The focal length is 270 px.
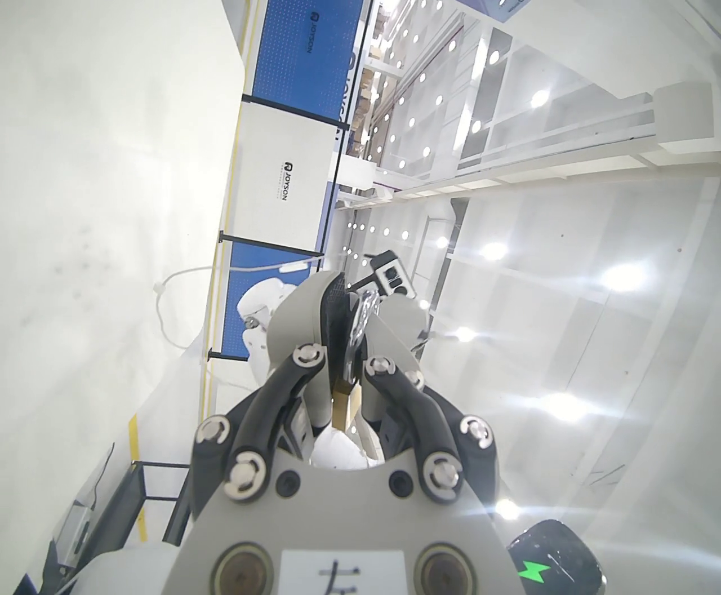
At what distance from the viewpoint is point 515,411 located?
17.630ft

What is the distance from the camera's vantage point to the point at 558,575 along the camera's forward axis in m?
0.461

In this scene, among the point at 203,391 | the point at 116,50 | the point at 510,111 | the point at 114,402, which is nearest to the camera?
the point at 116,50

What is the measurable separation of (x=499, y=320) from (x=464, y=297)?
1.124m

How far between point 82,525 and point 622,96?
5.971 metres

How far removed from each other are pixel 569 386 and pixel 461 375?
2.489 metres

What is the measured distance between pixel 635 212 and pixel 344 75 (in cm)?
450.9

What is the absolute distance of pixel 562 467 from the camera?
4437 millimetres

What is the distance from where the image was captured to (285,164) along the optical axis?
276.6 centimetres

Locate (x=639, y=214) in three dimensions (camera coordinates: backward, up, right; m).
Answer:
(-3.627, 1.208, 4.226)

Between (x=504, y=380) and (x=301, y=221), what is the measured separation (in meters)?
5.297

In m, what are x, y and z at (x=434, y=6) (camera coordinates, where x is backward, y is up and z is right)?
(-6.714, 7.894, 2.255)

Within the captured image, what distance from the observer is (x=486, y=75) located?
5878 millimetres

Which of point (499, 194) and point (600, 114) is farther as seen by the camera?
point (499, 194)

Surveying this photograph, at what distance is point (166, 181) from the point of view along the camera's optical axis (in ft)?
1.077

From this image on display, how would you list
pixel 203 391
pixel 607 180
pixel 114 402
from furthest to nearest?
pixel 607 180 → pixel 203 391 → pixel 114 402

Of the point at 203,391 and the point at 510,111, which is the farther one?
the point at 510,111

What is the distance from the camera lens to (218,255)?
2996mm

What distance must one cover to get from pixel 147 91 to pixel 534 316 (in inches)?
242.07

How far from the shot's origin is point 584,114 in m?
4.000

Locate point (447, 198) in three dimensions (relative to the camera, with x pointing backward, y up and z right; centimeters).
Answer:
(-724.5, 268.1, 262.2)

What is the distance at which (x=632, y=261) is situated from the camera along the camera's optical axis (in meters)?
3.726
